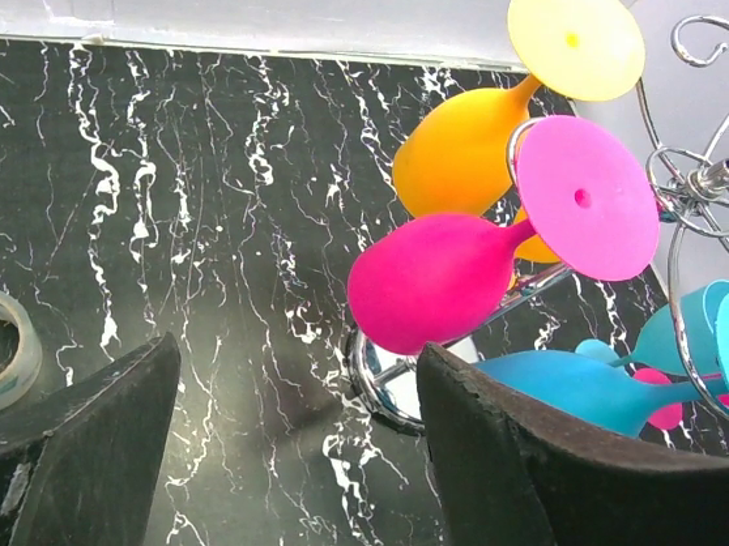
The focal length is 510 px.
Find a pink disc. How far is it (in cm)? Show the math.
Position in the image: (588, 200)
Endpoints: (525, 136), (650, 260)
Size in pixels = sqrt((650 - 525)^2 + (260 - 136)^2) = 176 px
Real size ≈ 7.5 cm
Distance from the camera = focal length * real size / size in pixels = 510 * 7.5 / 176 = 21.7 cm
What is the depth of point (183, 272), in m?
0.508
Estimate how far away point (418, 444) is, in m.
0.504
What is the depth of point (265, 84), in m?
0.643
